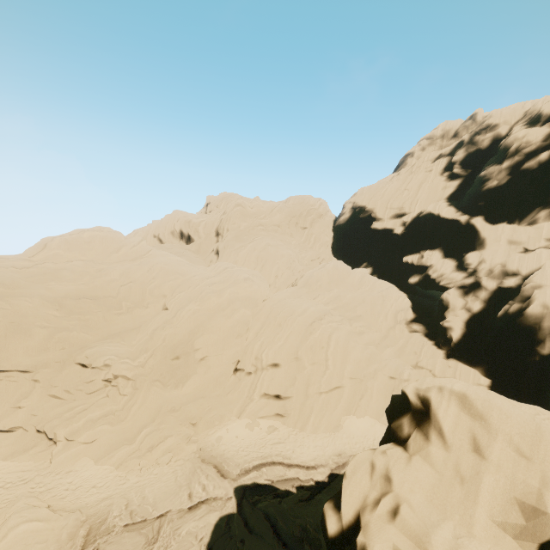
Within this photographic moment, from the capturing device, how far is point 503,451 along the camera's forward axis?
598 cm

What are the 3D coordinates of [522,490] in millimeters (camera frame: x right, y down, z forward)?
(4843, 4220, 5391)

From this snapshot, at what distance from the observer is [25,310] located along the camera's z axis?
20.2 metres

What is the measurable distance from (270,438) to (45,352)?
1805cm

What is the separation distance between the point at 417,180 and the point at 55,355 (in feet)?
161

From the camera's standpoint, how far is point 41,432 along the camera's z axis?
1834cm

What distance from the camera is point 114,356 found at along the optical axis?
20.9 meters

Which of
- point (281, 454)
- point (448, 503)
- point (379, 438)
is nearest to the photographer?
point (448, 503)

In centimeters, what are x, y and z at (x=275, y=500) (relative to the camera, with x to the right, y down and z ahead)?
(3, 1359, 1656)

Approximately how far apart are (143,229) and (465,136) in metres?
52.6

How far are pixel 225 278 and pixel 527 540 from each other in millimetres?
26394

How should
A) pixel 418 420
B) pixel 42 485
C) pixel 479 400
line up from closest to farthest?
1. pixel 479 400
2. pixel 418 420
3. pixel 42 485

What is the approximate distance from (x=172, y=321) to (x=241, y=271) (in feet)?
33.8

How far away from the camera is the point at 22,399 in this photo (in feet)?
61.1

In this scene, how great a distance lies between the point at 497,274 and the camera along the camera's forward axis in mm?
26375

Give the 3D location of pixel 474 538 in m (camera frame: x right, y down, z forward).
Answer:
(3.82, 5.04, 5.26)

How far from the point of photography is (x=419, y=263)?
1388 inches

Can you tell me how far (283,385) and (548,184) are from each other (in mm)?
32468

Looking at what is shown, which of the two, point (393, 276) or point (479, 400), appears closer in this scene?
point (479, 400)

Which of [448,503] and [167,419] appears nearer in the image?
[448,503]

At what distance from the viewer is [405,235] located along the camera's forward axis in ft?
129

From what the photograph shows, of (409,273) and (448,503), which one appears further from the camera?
(409,273)

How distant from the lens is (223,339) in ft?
79.7
